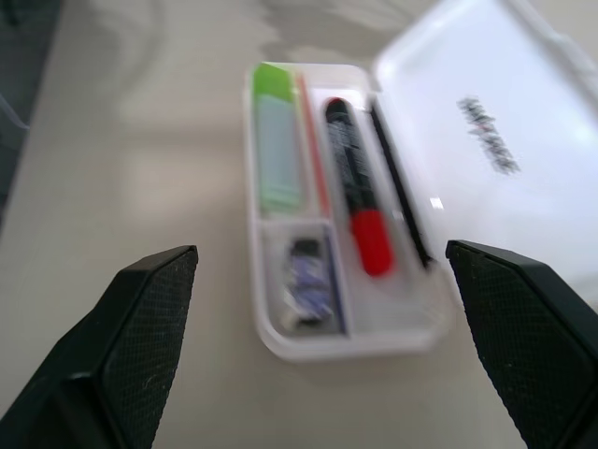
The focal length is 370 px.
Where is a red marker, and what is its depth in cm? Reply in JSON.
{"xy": [368, 229], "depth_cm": 20.2}
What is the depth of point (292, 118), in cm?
25.0
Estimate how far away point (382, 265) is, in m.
0.195
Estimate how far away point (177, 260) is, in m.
0.087
